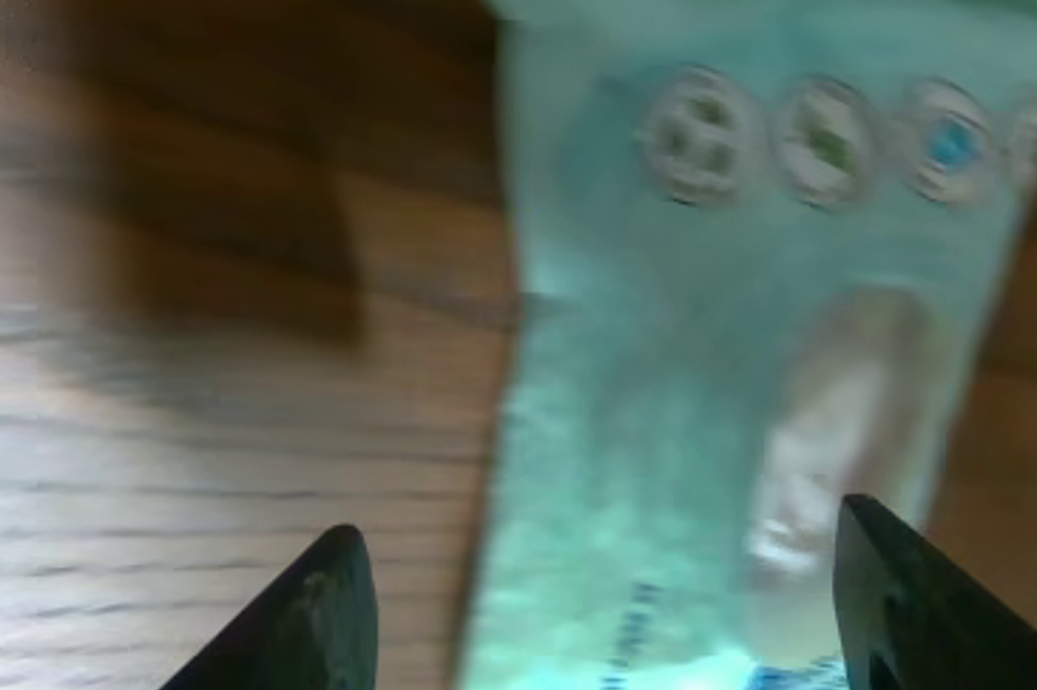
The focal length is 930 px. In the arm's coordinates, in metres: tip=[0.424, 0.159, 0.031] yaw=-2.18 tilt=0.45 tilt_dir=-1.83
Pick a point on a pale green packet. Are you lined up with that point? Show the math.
Pale green packet: at (788, 58)
Going straight down, the gripper lands at: (462, 439)
Offset right in the picture: about 0.046 m
Offset up in the picture: about 0.051 m
Picture right, in the arm's axes = (cos(yaw), sin(yaw)) = (cos(-2.18), sin(-2.18)) = (-0.572, -0.820)
Picture up, in the arm's axes = (-sin(yaw), cos(yaw)) = (0.820, -0.572)
Move = offset right * picture right + offset up * picture up = 0.046 * (-0.572, -0.820) + 0.051 * (0.820, -0.572) = (0.016, -0.067) m
New position = tip + move = (0.424, 0.159) + (0.016, -0.067) = (0.440, 0.092) m
Distance to move = sqrt(0.016^2 + (-0.067)^2) = 0.069 m
Lined up (within 0.02 m)? 0.069 >= 0.02, so no
